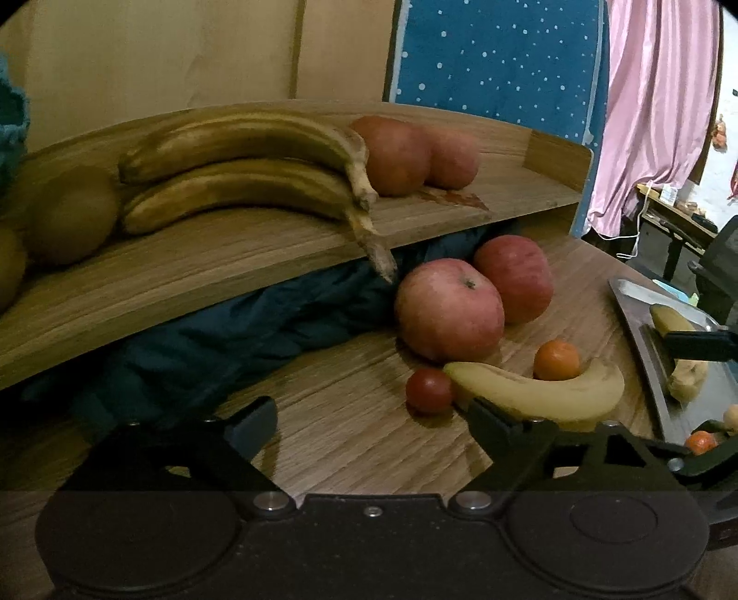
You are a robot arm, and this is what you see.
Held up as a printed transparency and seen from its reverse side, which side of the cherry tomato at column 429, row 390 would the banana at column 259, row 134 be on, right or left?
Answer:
Right
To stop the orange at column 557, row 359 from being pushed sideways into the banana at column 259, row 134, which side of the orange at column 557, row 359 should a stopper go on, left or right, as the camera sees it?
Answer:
Left
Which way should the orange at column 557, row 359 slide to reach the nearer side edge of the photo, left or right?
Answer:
Right
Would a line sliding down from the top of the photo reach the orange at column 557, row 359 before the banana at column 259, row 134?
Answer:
No
